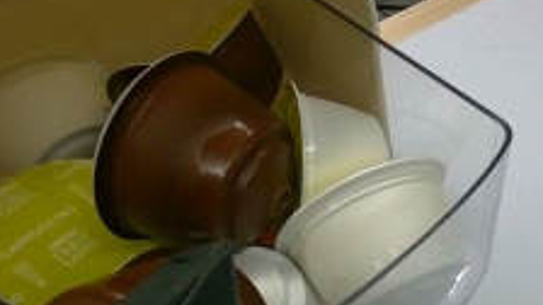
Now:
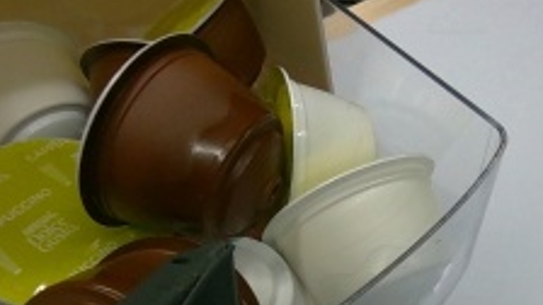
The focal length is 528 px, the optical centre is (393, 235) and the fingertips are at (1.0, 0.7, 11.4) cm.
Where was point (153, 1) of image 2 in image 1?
[178, 28]
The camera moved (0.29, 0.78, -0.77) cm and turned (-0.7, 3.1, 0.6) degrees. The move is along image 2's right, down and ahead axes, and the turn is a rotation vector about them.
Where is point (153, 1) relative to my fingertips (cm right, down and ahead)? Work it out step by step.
Same point in image 1: (178, 28)
Lens distortion: too large to triangulate
Depth by eye ≈ 19.8 cm
Right of the camera ≈ -9.1 cm
Down from the camera ≈ -8.9 cm
From the fingertips = (right, down, depth) - fingertips = (-9.1, -8.9, 19.8) - (1.0, 0.7, 11.4) = (-10.1, -9.6, 8.4) cm
Between the fingers? no
